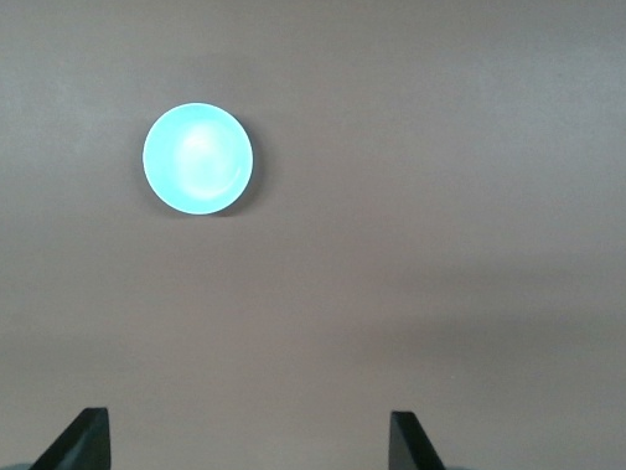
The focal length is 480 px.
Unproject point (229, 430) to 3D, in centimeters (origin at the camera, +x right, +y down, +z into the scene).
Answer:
(-10.8, 25.3, 60.7)

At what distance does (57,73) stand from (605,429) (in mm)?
809

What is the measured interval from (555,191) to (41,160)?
2.011 feet

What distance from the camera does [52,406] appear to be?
0.589 metres

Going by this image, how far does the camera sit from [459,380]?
24.17 inches

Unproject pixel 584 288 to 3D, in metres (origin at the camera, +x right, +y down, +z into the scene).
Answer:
(0.335, 0.066, 0.607)

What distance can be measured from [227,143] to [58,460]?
465 millimetres

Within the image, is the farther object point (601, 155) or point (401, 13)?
point (601, 155)

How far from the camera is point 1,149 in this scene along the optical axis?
544 mm

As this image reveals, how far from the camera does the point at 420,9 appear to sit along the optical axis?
1.811 feet

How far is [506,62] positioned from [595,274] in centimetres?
28.0

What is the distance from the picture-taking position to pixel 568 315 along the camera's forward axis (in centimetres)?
61.1

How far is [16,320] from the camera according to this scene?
0.572 m

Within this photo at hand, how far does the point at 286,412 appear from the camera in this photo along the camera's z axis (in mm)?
607

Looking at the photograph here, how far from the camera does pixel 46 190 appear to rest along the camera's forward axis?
0.553m

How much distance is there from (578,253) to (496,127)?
0.187 m

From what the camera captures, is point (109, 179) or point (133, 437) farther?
point (133, 437)

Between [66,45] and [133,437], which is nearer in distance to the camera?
[66,45]

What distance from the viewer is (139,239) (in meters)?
0.568

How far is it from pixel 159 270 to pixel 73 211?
12.4cm

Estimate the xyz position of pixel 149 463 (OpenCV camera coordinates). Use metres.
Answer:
(-0.215, 0.299, 0.607)
